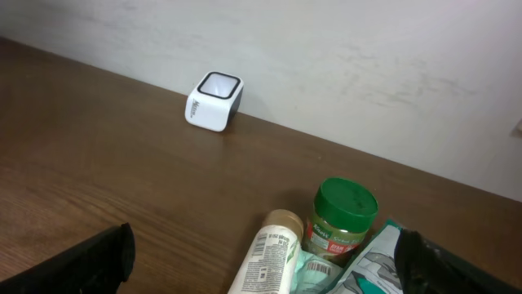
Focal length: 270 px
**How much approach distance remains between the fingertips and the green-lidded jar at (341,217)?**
roughly 5.6 inches

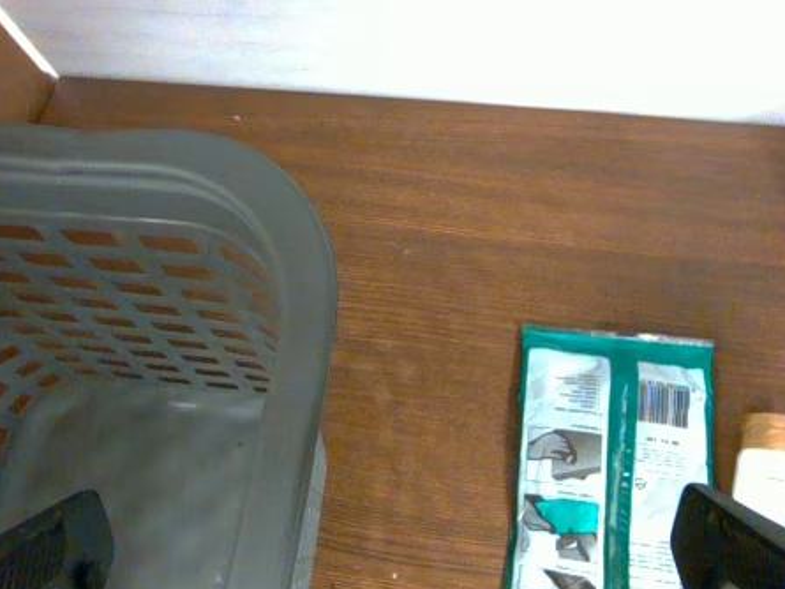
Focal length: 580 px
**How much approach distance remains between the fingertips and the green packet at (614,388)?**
roughly 11.3 inches

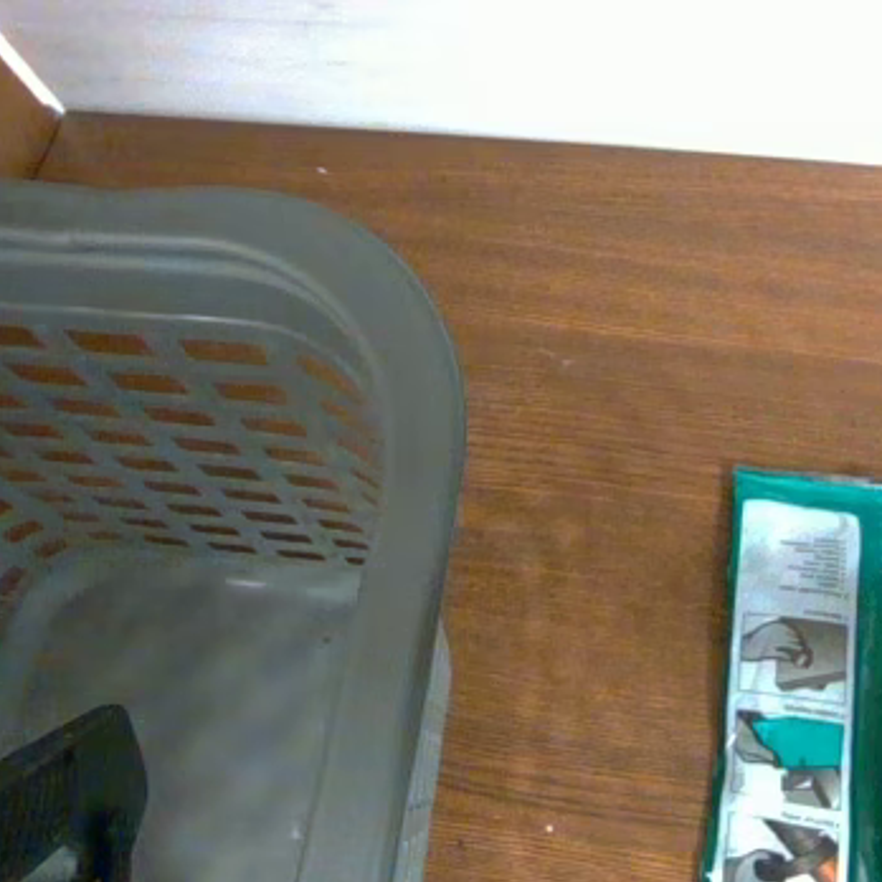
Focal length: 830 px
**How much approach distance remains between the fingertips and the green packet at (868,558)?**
roughly 11.3 inches

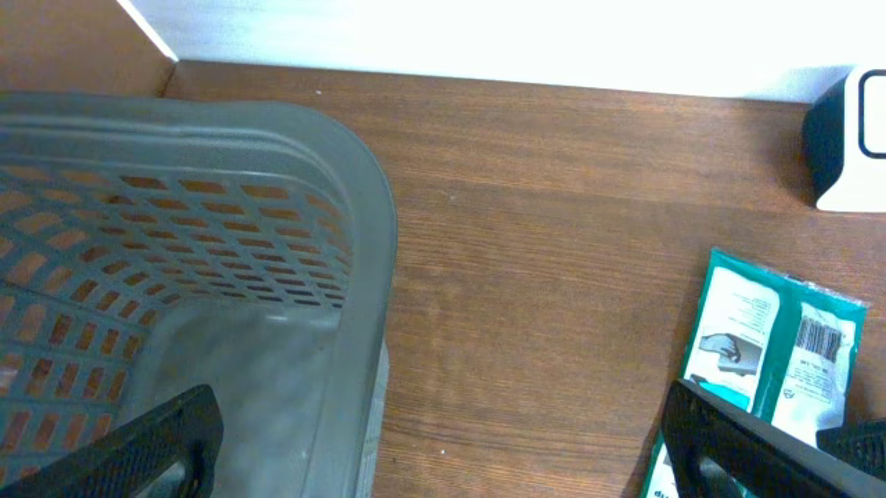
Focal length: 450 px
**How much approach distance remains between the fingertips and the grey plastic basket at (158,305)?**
roughly 11.7 inches

